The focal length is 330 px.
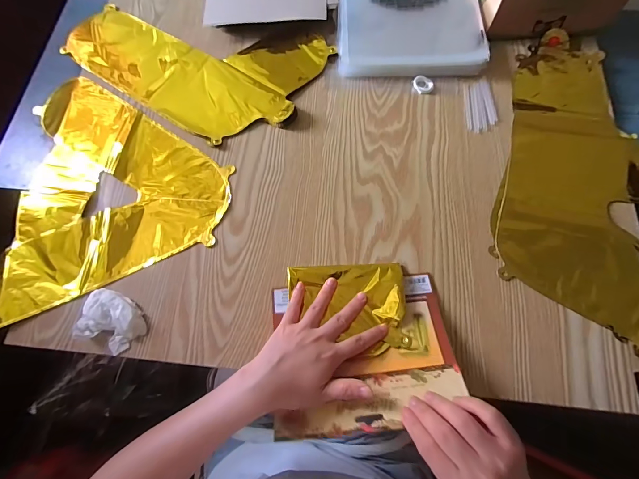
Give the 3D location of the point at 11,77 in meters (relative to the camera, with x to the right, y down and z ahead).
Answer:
(-0.801, -0.421, 0.854)

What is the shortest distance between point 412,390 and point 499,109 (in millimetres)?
410

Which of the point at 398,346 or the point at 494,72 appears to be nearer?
the point at 398,346

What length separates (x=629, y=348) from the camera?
1.224 feet

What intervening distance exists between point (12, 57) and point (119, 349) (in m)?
0.935

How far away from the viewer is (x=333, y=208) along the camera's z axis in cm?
44.4

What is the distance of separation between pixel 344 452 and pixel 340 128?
440 mm

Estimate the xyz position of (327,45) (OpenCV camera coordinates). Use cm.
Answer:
(1.2, -30.9, 53.3)

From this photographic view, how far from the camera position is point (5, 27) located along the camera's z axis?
0.823 meters

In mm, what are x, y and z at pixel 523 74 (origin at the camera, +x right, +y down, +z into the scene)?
(307, -248, 510)

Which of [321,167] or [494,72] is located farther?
[494,72]

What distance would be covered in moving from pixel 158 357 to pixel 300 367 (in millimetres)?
182

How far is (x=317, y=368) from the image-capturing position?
1.081 ft

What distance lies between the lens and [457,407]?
11.61 inches

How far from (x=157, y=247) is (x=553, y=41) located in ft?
2.169

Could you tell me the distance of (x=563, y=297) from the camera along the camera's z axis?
1.317ft

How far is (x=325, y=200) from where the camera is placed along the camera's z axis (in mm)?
448

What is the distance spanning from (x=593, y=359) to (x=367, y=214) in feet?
0.982

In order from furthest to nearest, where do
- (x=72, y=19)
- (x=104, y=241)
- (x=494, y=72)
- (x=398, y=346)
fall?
(x=72, y=19) > (x=494, y=72) > (x=104, y=241) > (x=398, y=346)

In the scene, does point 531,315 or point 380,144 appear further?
point 380,144

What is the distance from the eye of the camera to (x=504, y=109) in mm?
487

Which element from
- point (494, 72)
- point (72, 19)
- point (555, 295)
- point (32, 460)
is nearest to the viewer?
point (555, 295)

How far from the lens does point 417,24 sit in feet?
1.710
